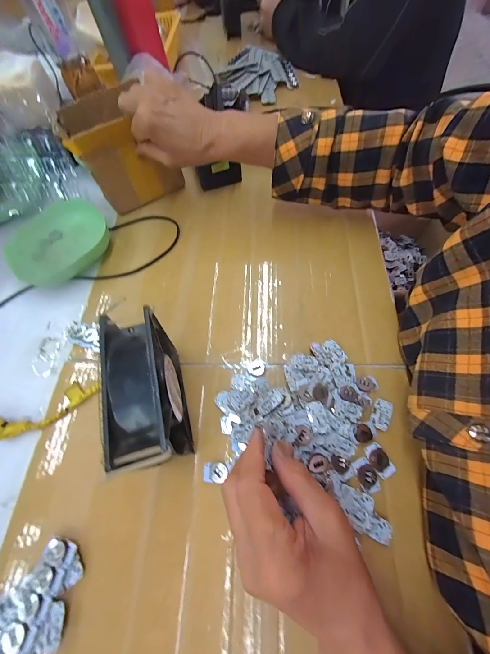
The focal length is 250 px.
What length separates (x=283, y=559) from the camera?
0.484 feet

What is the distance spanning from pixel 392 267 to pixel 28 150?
72.8 centimetres

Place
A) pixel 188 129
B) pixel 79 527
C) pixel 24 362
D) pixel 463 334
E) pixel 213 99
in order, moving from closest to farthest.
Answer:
1. pixel 463 334
2. pixel 79 527
3. pixel 188 129
4. pixel 24 362
5. pixel 213 99

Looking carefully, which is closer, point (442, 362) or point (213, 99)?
point (442, 362)

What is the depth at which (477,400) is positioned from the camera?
20.0cm

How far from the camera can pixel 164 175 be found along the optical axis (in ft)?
1.317

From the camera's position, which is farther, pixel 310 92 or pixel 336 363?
pixel 310 92

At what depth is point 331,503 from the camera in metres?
0.179

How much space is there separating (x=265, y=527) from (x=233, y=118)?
0.398 m

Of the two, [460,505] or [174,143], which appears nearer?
[460,505]

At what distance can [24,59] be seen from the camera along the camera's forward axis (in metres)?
0.426

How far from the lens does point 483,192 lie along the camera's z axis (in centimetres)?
22.3

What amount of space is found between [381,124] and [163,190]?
0.321 metres

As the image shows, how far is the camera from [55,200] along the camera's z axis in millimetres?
403

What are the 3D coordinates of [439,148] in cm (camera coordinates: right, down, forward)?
(18.5, -17.0, 23.9)

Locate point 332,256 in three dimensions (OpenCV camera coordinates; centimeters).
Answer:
(13.0, -10.4, 37.4)

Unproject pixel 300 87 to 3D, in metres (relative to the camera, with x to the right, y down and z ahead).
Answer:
(0.124, -0.538, 0.566)

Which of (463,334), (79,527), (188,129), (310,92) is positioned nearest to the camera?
(463,334)

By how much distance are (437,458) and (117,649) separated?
1.064 ft

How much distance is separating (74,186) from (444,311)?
0.561 meters

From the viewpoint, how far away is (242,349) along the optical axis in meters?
0.313

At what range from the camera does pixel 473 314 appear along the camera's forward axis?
0.217m

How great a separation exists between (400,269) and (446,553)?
54.5 centimetres
